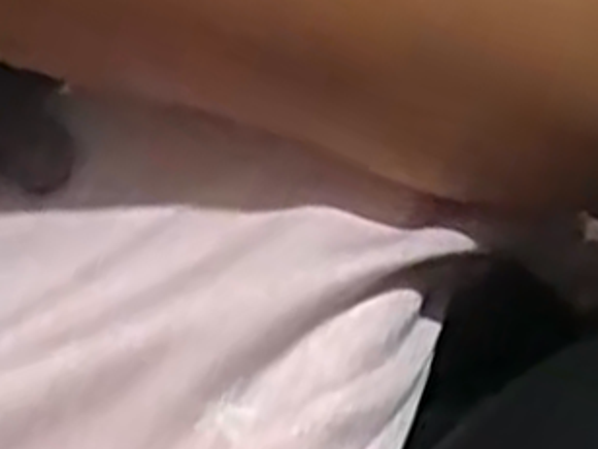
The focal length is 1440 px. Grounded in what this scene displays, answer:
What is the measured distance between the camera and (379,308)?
32.6 centimetres

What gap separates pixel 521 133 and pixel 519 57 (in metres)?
0.019

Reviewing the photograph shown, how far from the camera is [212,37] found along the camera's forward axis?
0.297 m

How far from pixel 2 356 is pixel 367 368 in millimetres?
81

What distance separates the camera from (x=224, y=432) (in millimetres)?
310

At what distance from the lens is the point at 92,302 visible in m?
0.315

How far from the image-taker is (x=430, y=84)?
30.0 centimetres

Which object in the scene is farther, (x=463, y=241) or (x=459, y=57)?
(x=463, y=241)

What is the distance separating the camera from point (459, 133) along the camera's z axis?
1.011 feet

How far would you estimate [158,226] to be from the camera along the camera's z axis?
324mm

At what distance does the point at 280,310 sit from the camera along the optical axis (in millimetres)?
317

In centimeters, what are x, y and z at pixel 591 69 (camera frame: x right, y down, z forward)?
(5.8, -3.1, 29.5)

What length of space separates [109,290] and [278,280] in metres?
0.037

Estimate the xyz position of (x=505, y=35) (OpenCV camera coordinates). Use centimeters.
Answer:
(4.1, -3.8, 29.2)

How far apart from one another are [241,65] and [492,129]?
54mm

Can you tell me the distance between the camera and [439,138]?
1.017ft

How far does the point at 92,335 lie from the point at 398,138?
3.10 inches

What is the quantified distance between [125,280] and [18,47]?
5.7 cm

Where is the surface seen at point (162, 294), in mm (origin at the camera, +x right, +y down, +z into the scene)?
(-30, 15, 317)
